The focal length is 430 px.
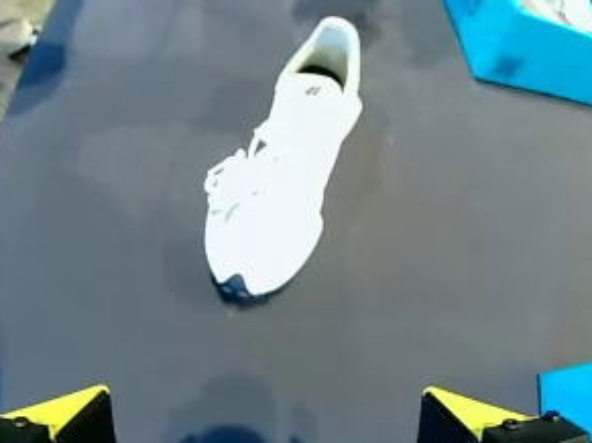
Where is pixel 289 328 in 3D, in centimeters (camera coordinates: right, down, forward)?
(-0.5, 10.1, 39.7)

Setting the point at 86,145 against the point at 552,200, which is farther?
the point at 552,200

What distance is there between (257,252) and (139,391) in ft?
0.562

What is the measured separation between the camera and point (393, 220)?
0.455m

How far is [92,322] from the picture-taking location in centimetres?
37.4

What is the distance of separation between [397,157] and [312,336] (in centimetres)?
23.0

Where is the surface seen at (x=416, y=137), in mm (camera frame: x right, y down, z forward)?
(147, -104, 504)

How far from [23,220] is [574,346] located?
2.149 feet

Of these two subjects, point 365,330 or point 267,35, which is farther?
point 267,35

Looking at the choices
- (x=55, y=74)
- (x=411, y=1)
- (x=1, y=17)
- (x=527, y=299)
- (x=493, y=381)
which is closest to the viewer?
(x=493, y=381)

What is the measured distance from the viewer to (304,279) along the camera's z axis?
16.47 inches

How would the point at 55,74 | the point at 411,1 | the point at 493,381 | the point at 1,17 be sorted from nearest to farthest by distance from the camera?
the point at 493,381 < the point at 55,74 < the point at 411,1 < the point at 1,17

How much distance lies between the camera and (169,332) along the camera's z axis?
1.251 feet

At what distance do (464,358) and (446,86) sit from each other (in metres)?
0.360

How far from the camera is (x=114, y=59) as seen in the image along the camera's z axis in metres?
0.505

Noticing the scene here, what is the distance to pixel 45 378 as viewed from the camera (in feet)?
1.128

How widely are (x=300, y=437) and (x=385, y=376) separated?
0.100 metres

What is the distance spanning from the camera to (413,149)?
0.497m

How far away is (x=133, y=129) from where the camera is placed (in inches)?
18.29

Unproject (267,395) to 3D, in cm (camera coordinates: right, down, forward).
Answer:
(-2.5, 15.9, 36.9)

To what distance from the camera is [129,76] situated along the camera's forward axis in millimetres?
496

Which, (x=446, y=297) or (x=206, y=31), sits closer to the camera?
(x=446, y=297)

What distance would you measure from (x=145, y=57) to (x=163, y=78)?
0.049 meters
